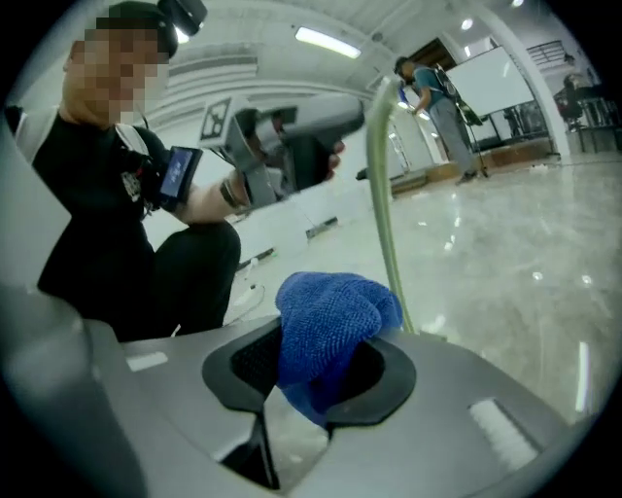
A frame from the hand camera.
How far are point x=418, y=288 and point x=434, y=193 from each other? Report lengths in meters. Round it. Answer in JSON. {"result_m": 1.68}
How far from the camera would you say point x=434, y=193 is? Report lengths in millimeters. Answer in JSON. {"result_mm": 1383}
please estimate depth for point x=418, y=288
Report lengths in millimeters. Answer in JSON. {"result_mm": 367}
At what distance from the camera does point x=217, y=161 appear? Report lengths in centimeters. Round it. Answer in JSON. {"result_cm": 198}
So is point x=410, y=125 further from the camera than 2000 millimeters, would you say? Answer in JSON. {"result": true}
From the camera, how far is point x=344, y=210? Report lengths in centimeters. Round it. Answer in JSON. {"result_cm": 185}
